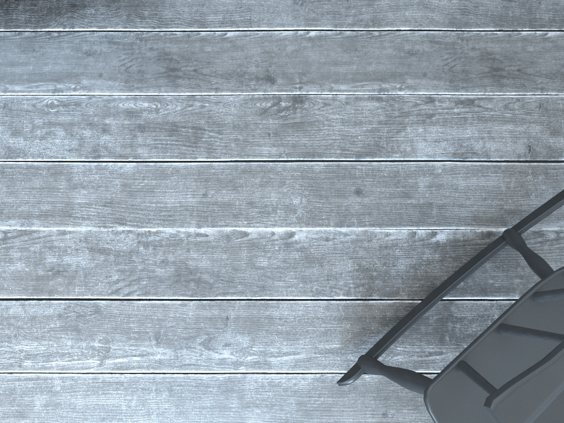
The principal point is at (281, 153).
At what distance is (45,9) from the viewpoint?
1285 millimetres

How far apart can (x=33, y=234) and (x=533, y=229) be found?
1254mm

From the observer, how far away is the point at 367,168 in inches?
48.6

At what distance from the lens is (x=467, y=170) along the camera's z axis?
1.23 meters

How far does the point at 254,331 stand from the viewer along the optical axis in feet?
3.89

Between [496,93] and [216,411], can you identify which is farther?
[496,93]

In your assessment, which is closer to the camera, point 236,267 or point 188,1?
point 236,267

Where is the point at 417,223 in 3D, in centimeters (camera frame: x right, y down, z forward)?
(34, 18, 122)

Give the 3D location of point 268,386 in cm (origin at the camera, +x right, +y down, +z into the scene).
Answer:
(-3, 56, 117)

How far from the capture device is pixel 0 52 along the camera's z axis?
1.27 meters

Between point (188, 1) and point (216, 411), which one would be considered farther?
point (188, 1)

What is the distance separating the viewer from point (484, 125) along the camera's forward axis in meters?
1.25

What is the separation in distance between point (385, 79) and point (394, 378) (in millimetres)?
709

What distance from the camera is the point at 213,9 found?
1.28 meters

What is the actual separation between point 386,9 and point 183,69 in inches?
21.9

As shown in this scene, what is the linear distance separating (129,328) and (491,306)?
0.89 metres

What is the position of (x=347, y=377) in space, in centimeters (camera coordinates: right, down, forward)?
(15, 52, 112)

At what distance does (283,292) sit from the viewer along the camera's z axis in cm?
120

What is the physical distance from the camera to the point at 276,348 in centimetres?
118

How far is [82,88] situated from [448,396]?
1076mm

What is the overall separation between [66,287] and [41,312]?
0.08 meters
